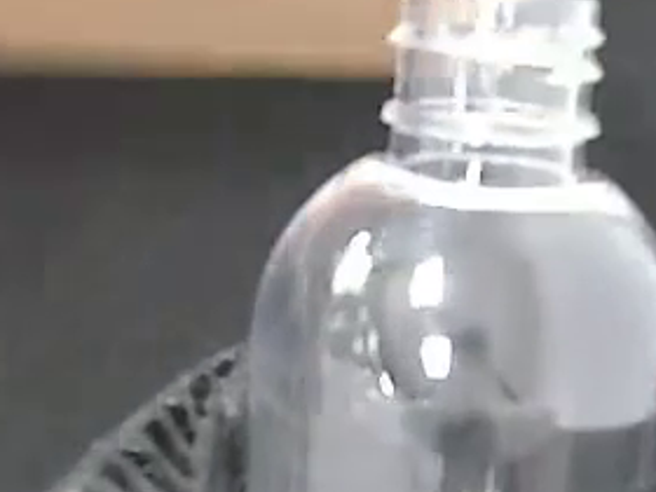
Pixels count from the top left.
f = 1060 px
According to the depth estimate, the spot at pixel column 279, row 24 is 22.2 cm from the camera.
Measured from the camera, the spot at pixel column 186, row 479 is 10.2 cm away.
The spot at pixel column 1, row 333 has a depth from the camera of 20.7 cm.
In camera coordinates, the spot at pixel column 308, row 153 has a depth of 23.2 cm.
